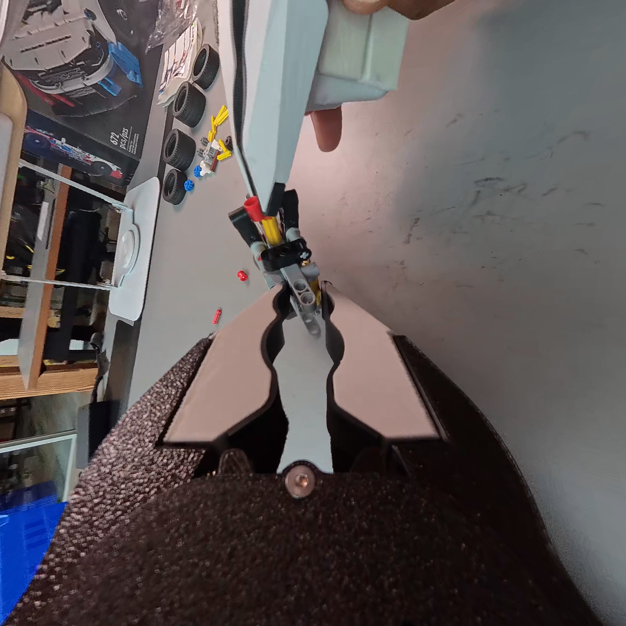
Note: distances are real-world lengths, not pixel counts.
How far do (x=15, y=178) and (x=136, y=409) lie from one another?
0.42 m

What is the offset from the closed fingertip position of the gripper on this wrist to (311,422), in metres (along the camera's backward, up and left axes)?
(-0.032, -0.092, 0.001)

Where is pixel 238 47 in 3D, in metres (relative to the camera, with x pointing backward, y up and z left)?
(-0.097, 0.098, 0.028)

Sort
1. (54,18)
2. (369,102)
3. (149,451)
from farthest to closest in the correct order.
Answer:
(54,18), (369,102), (149,451)

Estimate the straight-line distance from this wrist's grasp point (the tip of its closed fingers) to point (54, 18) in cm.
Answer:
55.8

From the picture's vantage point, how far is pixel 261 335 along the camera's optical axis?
0.10 metres

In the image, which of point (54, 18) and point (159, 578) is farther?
point (54, 18)

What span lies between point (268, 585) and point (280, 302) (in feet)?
0.30

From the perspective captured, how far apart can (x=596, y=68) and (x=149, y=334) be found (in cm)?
46.0

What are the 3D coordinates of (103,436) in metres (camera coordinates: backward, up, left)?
(-0.433, -0.203, 0.346)

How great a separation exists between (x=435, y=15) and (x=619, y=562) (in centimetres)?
27.7

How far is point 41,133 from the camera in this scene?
15.31 inches

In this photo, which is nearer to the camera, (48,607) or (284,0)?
(48,607)

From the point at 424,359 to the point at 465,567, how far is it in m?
0.05

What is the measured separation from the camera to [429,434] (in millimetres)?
65

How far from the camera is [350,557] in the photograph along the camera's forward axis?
1.67 inches

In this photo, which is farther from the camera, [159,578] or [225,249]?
[225,249]

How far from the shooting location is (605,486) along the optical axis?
0.10m

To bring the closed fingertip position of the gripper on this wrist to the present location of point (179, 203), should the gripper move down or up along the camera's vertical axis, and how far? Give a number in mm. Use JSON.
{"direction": "up", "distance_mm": 132}

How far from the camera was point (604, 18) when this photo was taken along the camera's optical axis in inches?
4.36

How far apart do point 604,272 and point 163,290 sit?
1.337 feet

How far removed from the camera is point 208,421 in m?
0.07

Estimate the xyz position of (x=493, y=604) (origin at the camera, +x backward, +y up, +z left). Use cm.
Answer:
(-3.8, -4.2, -2.6)

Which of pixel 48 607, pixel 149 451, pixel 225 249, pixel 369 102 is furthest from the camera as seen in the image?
pixel 225 249

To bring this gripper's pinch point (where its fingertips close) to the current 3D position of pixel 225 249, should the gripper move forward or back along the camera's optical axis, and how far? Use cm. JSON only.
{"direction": "forward", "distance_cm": 12.1}

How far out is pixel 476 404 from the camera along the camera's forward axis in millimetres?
126

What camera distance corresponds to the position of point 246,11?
0.08 metres
